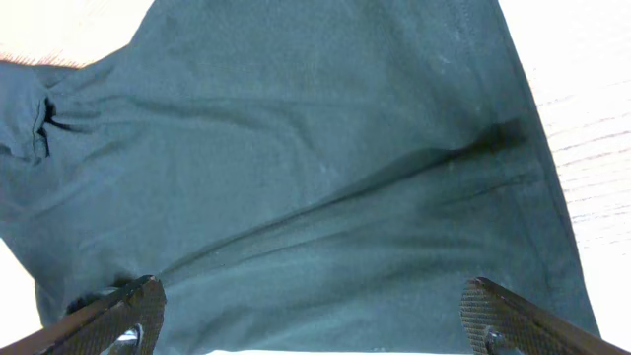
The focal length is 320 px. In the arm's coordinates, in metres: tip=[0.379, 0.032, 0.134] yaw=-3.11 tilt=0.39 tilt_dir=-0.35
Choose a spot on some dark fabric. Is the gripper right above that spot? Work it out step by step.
Dark fabric: at (290, 159)
Where the gripper would land: (386, 172)
Error right in the picture ≈ -0.074 m
Error up in the picture ≈ 0.003 m
Picture right, in the arm's axes = (cos(yaw), sin(yaw)) = (cos(-3.11), sin(-3.11)) = (-1.000, -0.032)
Picture up, in the arm's axes = (-sin(yaw), cos(yaw)) = (0.032, -1.000)
Move = error right · picture right + error up · picture up = -0.074 · (-1.000, -0.032) + 0.003 · (0.032, -1.000) = (0.074, -0.001) m
Target = tip + move = (0.379, 0.032) + (0.074, -0.001) = (0.453, 0.031) m
Length of the move = √(0.074² + (-0.001)²) = 0.074 m
Lined up (within 0.02 m)? 0.074 ≥ 0.02, so no
